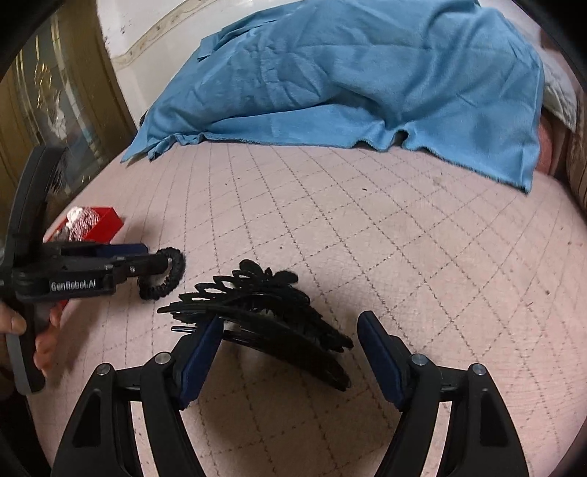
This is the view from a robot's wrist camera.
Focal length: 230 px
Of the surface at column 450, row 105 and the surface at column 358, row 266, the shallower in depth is the surface at column 358, row 266.
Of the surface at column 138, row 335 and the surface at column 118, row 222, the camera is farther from the surface at column 118, row 222.
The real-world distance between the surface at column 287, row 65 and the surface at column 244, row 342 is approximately 39.3 centimeters.
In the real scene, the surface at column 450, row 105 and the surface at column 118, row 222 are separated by 53.8 centimeters, point to point.
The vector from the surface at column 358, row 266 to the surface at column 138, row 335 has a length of 18.3 centimeters.
